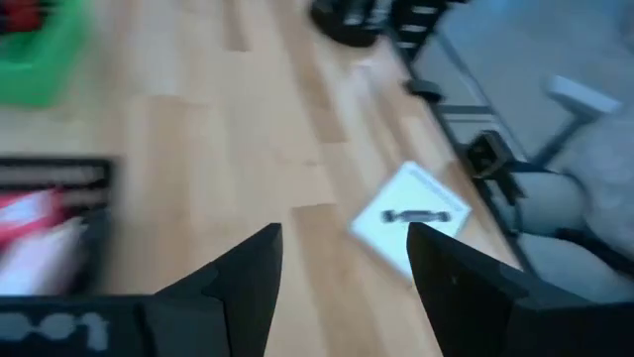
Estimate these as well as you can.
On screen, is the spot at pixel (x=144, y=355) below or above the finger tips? Below.
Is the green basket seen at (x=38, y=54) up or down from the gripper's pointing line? Up.
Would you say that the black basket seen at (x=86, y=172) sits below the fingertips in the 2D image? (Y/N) N.
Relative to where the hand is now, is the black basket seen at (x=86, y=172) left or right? Left.
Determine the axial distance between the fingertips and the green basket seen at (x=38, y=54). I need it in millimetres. 174 millimetres.
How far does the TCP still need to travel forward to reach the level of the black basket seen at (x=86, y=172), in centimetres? 14.0 centimetres.
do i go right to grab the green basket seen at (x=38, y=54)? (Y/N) N.
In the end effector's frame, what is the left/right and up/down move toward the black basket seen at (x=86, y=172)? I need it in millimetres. 194 millimetres to the left, 23 millimetres down.
